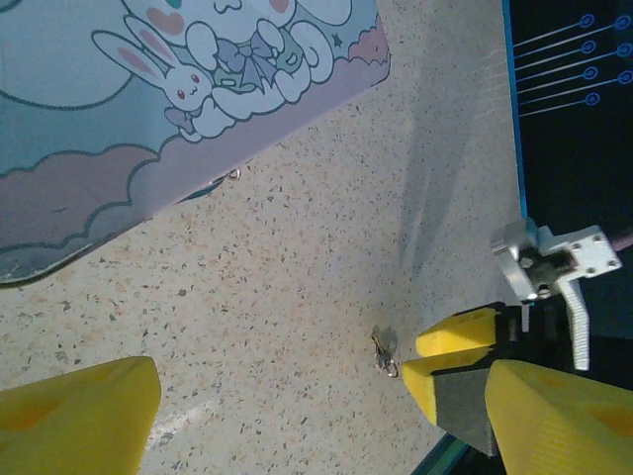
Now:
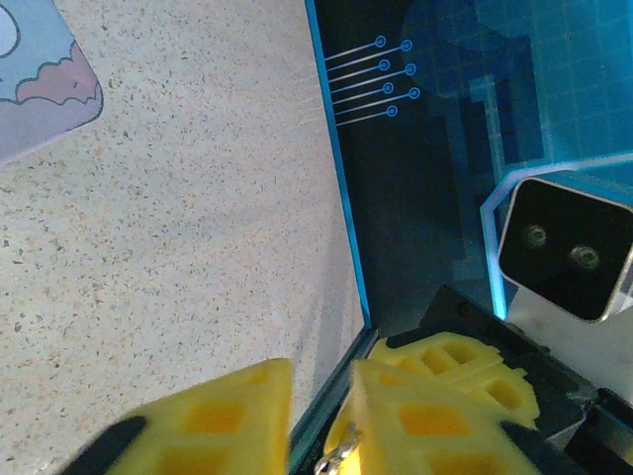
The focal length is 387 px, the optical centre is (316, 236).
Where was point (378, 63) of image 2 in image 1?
[580, 46]
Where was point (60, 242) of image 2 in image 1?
[311, 195]
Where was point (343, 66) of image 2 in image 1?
[535, 52]
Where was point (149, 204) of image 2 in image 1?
[369, 172]
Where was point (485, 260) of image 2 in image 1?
out of view
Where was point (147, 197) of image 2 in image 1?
[368, 166]
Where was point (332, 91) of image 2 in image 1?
[518, 80]
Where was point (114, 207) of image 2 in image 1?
[345, 171]
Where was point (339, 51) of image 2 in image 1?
[532, 36]
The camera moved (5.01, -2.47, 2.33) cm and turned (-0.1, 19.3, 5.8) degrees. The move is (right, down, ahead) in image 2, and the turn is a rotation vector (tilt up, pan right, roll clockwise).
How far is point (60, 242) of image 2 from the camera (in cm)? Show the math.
In image 1: (311, 195)
Lens distortion: small
Corrected for the turn = (311, 195) rotated by (0.1, -19.3, -5.8) degrees = (170, 199)
Shift in x = 170 - 60 = 110 px
Pixels from centre = 170 - 316 = -146 px
Depth = (focal length * move right - pixels from centre * move ahead) / shift = (387 * 5.01 - (-146) * 2.33) / 110 = (1938.87 - (-340.18)) / 110 = 2279.05 / 110 = 20.7 cm
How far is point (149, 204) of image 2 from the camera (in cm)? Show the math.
In image 1: (369, 172)
Lens distortion: small
Corrected for the turn = (369, 172) rotated by (0.1, -19.3, -5.8) degrees = (231, 172)
Shift in x = 231 - 149 = 82 px
Pixels from centre = 231 - 316 = -85 px
Depth = (focal length * move right - pixels from centre * move ahead) / shift = (387 * 5.01 - (-85) * 2.33) / 82 = (1938.87 - (-198.05)) / 82 = 2136.92 / 82 = 26.1 cm
